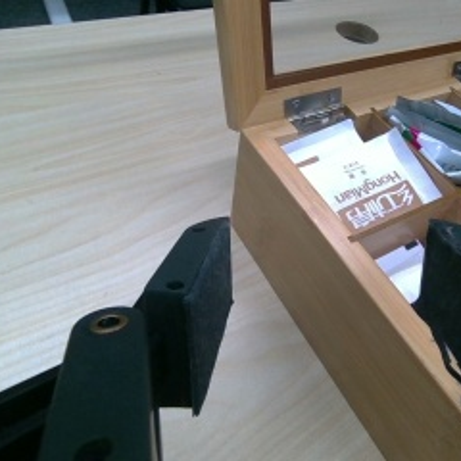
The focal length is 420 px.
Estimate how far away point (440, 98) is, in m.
0.264
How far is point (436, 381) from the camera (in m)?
0.142
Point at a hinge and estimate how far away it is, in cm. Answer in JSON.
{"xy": [315, 110], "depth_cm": 22.7}
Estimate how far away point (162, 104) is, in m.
0.323
